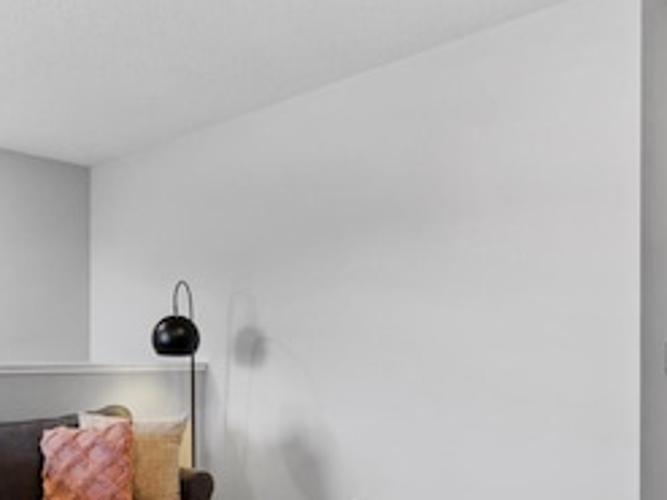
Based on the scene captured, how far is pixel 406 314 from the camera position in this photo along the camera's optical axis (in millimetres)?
3525

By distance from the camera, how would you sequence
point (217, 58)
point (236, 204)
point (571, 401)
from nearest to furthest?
point (571, 401) → point (217, 58) → point (236, 204)

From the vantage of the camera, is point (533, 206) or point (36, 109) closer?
point (533, 206)

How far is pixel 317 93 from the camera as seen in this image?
13.2 feet

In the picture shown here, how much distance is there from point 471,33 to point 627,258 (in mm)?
1129

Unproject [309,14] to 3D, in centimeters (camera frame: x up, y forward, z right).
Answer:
(88, 321, -12)

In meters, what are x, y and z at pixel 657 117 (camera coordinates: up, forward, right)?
(0.45, 3.13, 1.13)

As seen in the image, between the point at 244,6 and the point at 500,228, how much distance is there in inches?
51.2

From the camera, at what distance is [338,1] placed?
3.11 meters

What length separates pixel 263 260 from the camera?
13.6ft

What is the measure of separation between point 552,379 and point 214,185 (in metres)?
2.21

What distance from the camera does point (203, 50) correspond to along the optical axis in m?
3.51

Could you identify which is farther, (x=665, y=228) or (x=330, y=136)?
(x=330, y=136)

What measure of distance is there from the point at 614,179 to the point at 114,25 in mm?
1976

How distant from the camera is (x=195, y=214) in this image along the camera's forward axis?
15.0 feet

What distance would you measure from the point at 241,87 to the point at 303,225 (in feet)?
2.40

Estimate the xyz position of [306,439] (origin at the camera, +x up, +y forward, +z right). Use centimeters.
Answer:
(-93, 383, -14)

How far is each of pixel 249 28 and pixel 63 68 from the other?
95cm

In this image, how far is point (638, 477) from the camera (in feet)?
9.29

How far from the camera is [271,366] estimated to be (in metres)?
4.04

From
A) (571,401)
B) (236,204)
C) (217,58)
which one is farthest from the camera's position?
(236,204)

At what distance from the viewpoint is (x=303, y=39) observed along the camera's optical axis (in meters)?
3.44

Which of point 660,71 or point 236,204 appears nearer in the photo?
point 660,71
